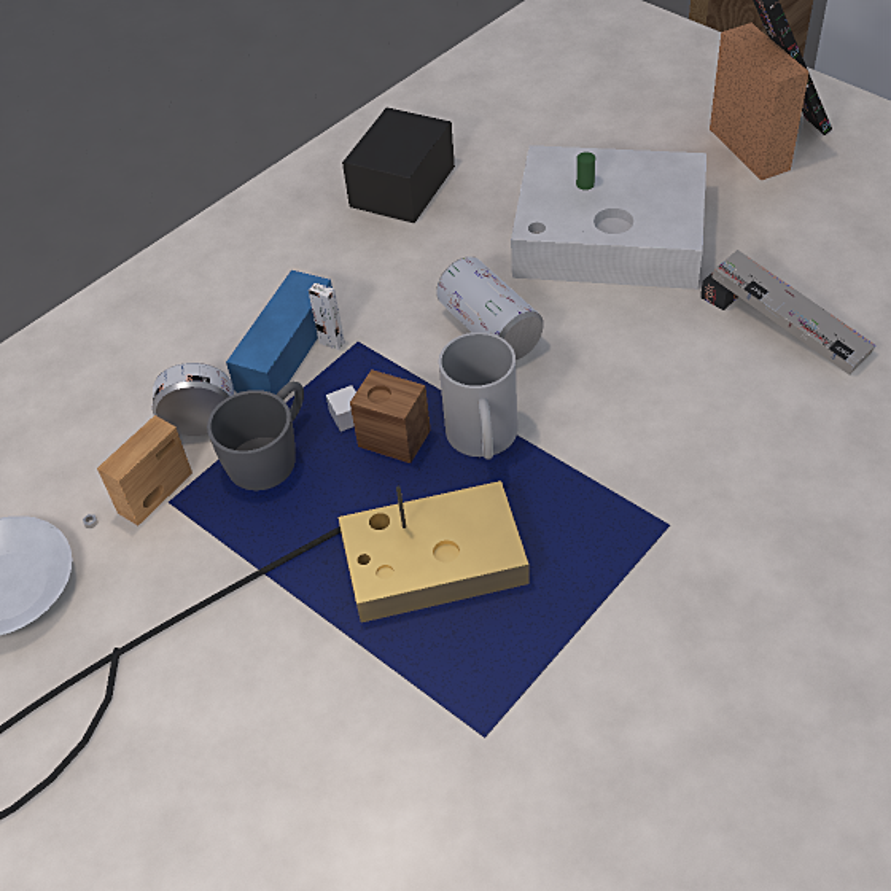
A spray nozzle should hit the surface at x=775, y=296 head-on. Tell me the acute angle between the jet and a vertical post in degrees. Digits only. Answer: 9
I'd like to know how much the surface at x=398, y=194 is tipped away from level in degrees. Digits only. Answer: 90
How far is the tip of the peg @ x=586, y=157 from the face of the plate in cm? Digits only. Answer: 3.9
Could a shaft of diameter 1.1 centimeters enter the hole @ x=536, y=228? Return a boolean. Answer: True
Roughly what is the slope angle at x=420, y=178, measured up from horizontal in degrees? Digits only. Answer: 89
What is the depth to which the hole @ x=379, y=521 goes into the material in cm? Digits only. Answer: 2.4
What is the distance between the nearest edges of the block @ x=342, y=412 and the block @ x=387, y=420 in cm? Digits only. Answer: 0.7
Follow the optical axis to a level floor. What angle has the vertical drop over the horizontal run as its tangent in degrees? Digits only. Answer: 50
